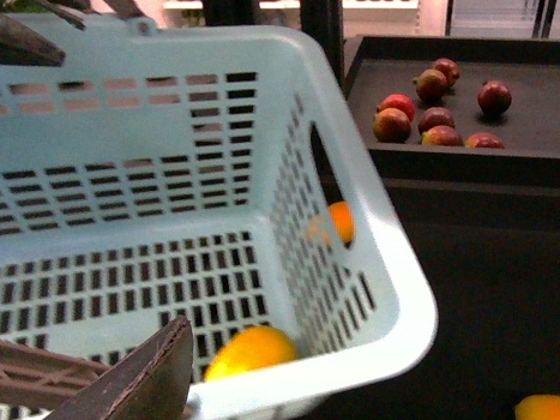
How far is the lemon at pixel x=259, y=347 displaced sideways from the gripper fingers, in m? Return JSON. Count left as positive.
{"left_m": 0.076}
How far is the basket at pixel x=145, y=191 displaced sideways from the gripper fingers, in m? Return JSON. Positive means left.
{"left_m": 0.193}
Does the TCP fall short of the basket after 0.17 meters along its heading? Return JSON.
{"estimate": true}
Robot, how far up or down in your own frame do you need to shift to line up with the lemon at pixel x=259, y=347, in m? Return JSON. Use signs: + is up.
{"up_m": -0.188}
